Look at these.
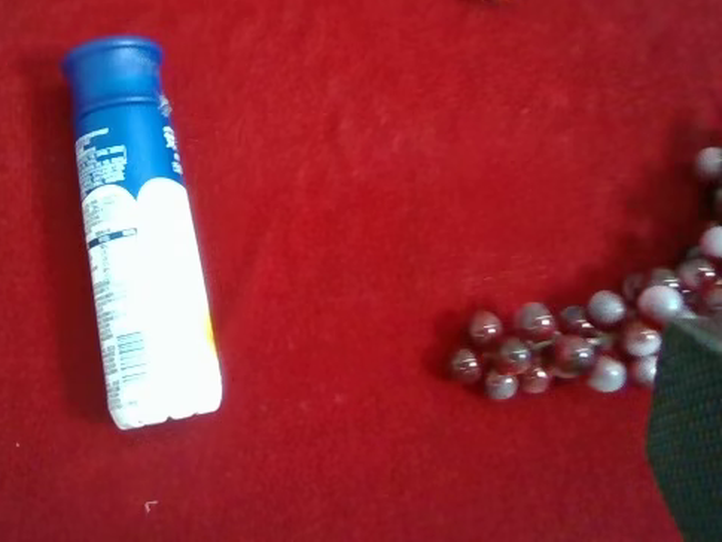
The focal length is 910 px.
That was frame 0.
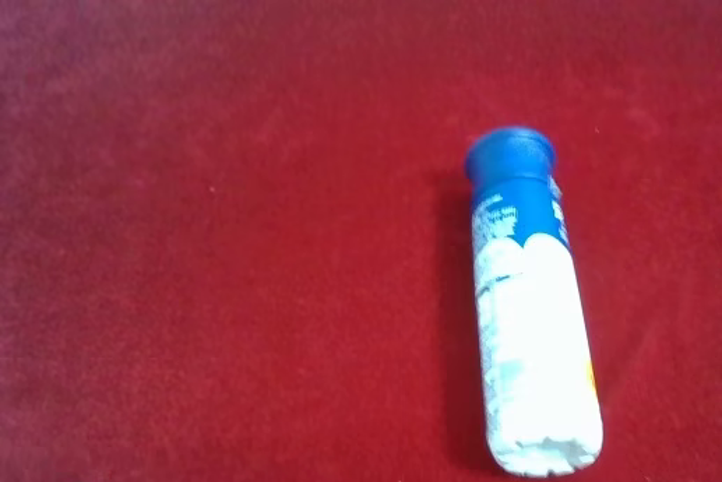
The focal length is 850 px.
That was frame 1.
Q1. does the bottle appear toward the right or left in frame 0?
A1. Left

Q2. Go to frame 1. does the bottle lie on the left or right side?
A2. Right

